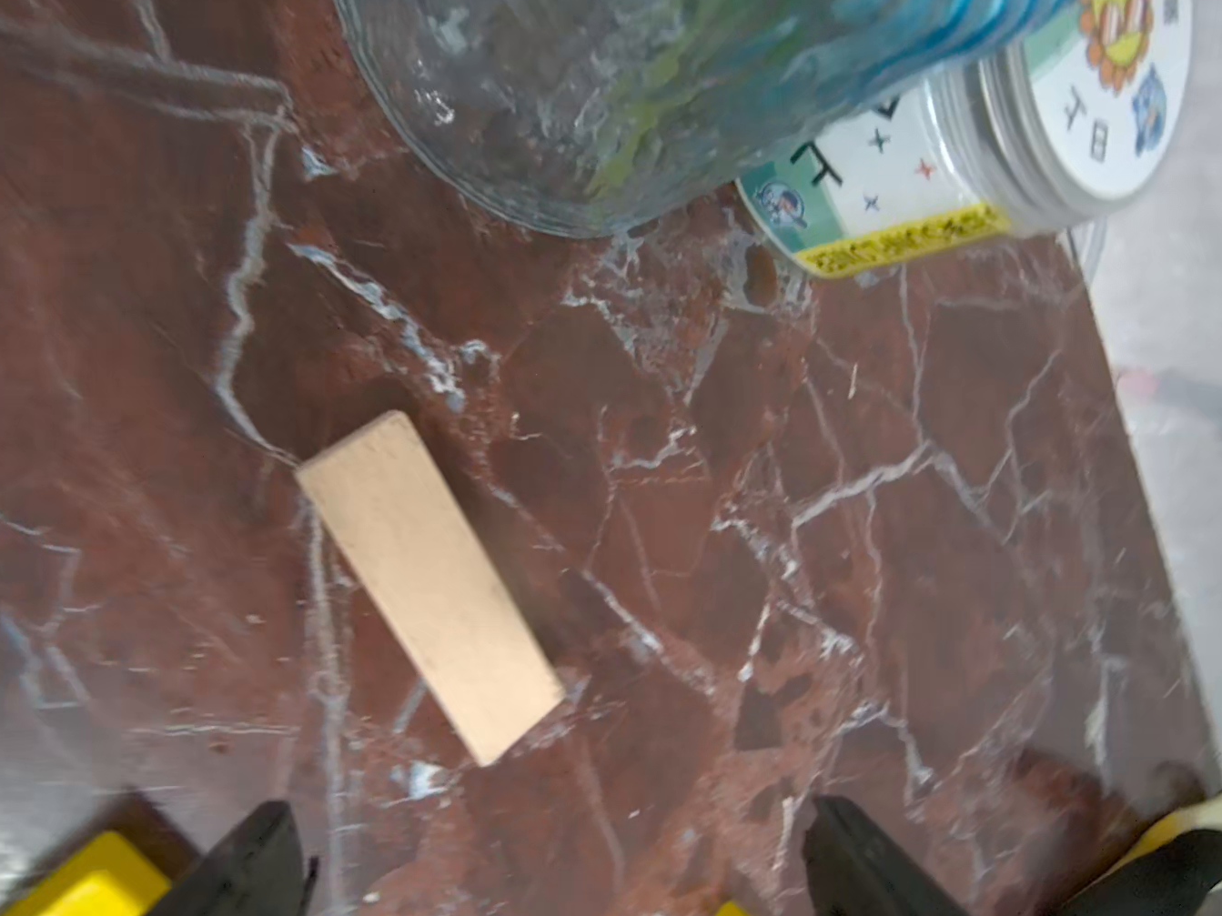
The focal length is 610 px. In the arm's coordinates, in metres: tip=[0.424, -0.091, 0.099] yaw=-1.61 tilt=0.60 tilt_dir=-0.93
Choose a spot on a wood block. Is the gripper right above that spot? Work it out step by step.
Wood block: at (372, 485)
Where the gripper would land: (422, 664)
Offset right in the picture ≈ -0.011 m
Offset up in the picture ≈ 0.045 m
Picture right, in the arm's axes = (cos(yaw), sin(yaw)) = (cos(-1.61), sin(-1.61)) = (-0.039, -0.999)
Picture up, in the arm's axes = (-sin(yaw), cos(yaw)) = (0.999, -0.039)
Move = offset right · picture right + offset up · picture up = -0.011 · (-0.039, -0.999) + 0.045 · (0.999, -0.039) = (0.045, 0.009) m
Goal = tip + move = (0.424, -0.091) + (0.045, 0.009) = (0.469, -0.082) m
Distance to move = √(0.045² + 0.009²) = 0.046 m
Lined up (within 0.02 m)? 0.046 ≥ 0.02, so no
